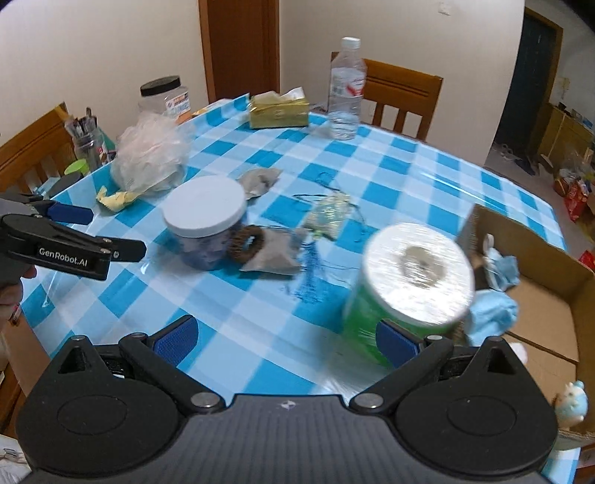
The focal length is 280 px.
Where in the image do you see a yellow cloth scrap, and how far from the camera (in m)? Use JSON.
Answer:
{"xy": [115, 199], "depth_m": 0.377}

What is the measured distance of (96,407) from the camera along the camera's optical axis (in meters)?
0.048

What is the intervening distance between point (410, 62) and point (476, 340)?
6.419 feet

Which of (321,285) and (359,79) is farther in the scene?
(359,79)

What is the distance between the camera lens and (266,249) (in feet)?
1.023

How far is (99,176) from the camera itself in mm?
374

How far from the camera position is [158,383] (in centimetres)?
6.6

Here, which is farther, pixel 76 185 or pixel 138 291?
pixel 76 185

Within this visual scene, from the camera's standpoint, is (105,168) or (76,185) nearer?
(76,185)

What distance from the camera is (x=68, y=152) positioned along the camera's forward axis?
741 mm

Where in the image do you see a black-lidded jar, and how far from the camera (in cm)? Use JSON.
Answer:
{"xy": [164, 97], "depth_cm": 46.1}

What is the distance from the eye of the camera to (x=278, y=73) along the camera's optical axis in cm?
191.2

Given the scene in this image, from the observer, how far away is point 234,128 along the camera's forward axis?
1.890 ft

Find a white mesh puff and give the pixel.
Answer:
(151, 153)

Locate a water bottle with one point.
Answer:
[346, 89]

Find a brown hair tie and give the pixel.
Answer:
(247, 242)

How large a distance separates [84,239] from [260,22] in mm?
2260

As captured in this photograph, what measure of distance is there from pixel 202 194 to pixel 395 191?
0.990 feet

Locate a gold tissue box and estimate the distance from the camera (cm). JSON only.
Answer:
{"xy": [279, 110], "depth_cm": 54.2}

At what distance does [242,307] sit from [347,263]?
13.4 centimetres

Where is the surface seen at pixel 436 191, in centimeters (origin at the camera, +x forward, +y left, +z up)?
(43.0, -25.9, 11.2)

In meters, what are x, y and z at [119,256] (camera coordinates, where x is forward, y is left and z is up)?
(0.186, 0.132, -0.001)

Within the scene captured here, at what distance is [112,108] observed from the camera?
2.994 feet
